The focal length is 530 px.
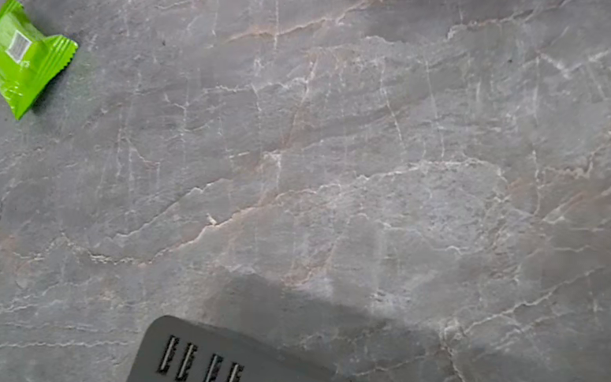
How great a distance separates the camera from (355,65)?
238 mm

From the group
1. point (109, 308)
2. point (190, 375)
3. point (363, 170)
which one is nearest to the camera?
point (190, 375)

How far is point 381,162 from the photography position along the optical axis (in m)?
0.211

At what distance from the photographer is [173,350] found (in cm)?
19.5

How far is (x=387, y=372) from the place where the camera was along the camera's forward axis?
0.176 metres

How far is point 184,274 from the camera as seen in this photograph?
0.249 meters

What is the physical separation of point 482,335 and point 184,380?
0.339 feet

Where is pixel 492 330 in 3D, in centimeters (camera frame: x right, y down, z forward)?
(6.1, 4.2, 16.1)

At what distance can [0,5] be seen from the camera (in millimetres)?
449

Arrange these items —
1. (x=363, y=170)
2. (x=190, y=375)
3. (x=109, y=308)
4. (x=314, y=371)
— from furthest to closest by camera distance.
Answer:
(x=109, y=308) → (x=363, y=170) → (x=190, y=375) → (x=314, y=371)

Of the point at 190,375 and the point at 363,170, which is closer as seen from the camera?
the point at 190,375

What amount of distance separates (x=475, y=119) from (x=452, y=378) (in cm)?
8.9

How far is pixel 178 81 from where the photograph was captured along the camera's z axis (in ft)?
0.995

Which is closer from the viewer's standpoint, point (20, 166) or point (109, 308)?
point (109, 308)

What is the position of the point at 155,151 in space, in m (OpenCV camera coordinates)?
(-0.071, -0.016, 0.292)

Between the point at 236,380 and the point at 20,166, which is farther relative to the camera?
the point at 20,166

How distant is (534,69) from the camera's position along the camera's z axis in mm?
188

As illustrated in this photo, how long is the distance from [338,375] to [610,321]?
95 mm

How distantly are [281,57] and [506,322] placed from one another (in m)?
0.161

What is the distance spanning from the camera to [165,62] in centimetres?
31.5

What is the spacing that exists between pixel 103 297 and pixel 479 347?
0.614 ft

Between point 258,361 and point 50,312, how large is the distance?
0.162 m

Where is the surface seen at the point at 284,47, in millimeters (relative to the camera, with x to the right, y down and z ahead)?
(-7, -61, 268)
